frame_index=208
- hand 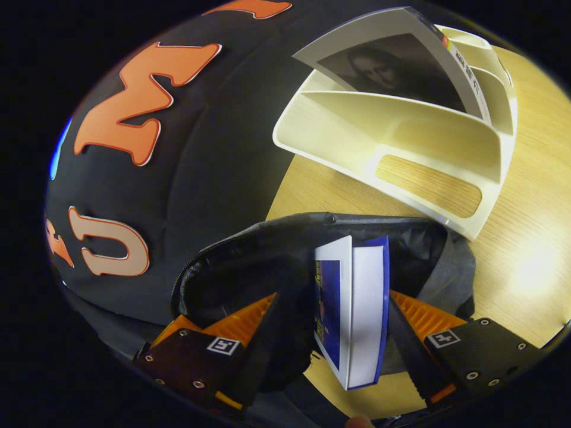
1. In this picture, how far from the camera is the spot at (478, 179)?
Relative to the camera, the spot at (478, 179) sits at a depth of 138 millimetres.
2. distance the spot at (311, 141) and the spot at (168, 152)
The direct distance between the spot at (311, 141) and the spot at (168, 152) works out to 351 millimetres.
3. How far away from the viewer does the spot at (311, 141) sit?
The camera is separated from the spot at (311, 141) by 234 millimetres.
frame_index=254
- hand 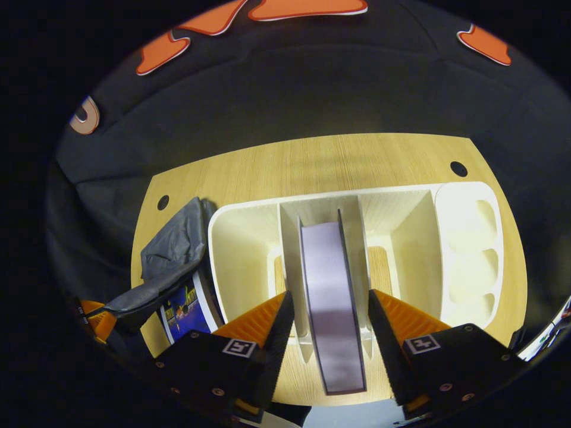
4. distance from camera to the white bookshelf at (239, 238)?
The depth of the white bookshelf at (239, 238) is 264 millimetres.
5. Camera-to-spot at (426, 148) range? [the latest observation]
The camera depth at the spot at (426, 148) is 362 millimetres.
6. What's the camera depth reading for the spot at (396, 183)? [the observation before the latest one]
From where the picture was taken, the spot at (396, 183) is about 247 millimetres away.
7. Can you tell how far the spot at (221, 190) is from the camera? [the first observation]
From where the picture was taken, the spot at (221, 190) is about 512 millimetres away.
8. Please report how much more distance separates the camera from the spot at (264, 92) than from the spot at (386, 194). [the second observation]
Compared with the spot at (386, 194), the spot at (264, 92) is farther from the lens by 131 millimetres.
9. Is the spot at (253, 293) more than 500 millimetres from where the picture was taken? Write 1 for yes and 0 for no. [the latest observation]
0
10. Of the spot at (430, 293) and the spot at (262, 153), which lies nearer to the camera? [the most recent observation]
In the comparison between the spot at (430, 293) and the spot at (262, 153), the closer to the camera is the spot at (430, 293).
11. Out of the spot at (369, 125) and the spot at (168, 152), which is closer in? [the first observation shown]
Of the spot at (168, 152) and the spot at (369, 125), the one nearer the lens is the spot at (369, 125).
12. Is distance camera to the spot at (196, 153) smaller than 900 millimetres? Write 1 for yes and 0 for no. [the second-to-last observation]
1
